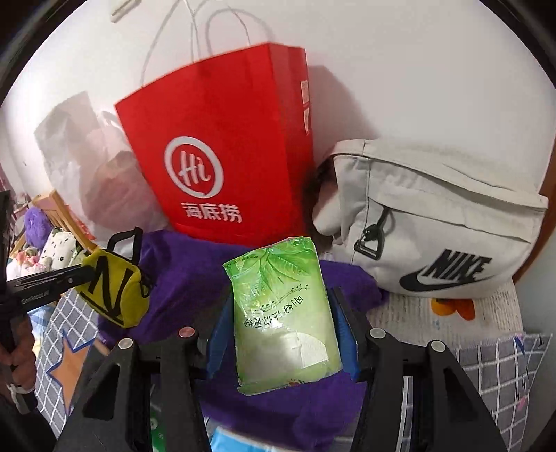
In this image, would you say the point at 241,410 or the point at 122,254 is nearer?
the point at 241,410

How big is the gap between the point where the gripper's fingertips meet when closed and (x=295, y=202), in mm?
131

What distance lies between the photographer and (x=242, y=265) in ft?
0.365

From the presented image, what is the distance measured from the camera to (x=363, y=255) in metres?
0.231

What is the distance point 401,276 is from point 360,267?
0.052 m

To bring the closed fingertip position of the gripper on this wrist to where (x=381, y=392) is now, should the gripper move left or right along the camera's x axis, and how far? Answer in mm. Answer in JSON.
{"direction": "right", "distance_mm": 27}

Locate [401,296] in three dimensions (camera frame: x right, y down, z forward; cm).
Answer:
(16.0, 7.9, 24.8)

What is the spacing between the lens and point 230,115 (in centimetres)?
16.9

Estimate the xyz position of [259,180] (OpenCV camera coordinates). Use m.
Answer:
(-0.024, -0.058, 0.216)

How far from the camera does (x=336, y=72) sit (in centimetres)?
20.8

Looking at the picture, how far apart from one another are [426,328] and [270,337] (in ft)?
0.763

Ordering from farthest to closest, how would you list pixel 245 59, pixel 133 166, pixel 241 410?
pixel 133 166 > pixel 241 410 > pixel 245 59

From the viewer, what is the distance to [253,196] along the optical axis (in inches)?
9.14

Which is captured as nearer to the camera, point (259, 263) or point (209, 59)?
point (259, 263)

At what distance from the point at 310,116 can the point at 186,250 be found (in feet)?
0.876

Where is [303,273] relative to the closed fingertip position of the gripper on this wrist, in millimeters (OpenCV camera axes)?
(9, -19, -26)

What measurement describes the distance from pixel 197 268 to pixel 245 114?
23.3 centimetres

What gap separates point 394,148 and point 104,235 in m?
0.437

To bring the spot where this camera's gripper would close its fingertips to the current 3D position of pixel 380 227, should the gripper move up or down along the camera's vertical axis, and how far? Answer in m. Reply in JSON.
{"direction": "up", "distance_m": 0.046}

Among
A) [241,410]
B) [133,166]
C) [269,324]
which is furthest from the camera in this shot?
[133,166]

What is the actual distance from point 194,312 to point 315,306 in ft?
0.737

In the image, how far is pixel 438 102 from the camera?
0.185 metres

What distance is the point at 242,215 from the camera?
25.7 centimetres

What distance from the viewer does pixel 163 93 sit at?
161 mm

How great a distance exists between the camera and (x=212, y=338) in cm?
7.2

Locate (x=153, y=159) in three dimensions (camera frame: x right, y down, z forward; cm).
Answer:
(-16.9, -10.1, 23.0)
